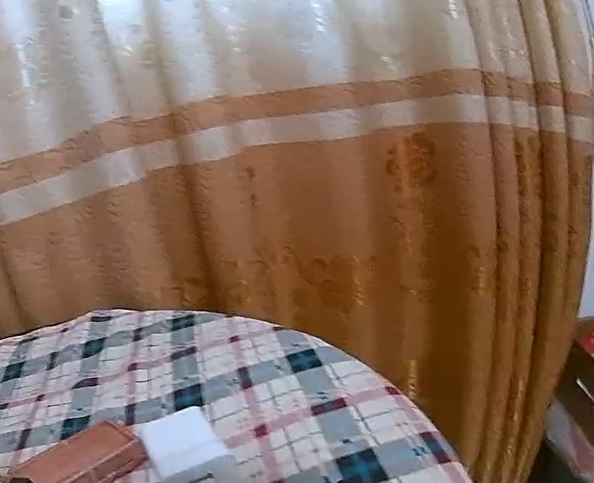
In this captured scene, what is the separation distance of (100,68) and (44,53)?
77 mm

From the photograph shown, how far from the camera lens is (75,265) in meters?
0.46

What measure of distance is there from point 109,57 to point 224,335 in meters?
0.28

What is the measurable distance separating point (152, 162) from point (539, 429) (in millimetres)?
726

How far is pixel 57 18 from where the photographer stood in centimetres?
38.2

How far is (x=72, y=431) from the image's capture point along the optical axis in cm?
26.6

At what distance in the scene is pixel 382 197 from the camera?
2.037 ft

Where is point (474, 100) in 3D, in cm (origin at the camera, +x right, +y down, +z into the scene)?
(21.7, -17.7, 52.5)

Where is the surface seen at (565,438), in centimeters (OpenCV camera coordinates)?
(49.9, 29.9, 69.0)

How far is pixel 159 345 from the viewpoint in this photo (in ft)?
1.17

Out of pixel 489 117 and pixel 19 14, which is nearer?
pixel 19 14

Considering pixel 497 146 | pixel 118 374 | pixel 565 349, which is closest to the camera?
pixel 118 374

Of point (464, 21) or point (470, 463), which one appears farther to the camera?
point (470, 463)

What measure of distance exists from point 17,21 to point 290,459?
484 millimetres

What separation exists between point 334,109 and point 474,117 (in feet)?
0.55

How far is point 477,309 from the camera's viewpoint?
59.8 cm

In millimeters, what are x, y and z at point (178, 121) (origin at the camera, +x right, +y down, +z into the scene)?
(-118, -130, 479)

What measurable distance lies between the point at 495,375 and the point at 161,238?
19.52 inches

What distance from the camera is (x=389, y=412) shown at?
0.24 metres

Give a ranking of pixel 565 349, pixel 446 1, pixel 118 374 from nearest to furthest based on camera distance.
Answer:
1. pixel 118 374
2. pixel 446 1
3. pixel 565 349

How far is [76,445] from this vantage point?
22.9 cm

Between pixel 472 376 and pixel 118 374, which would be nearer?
pixel 118 374

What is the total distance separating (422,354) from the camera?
704 millimetres
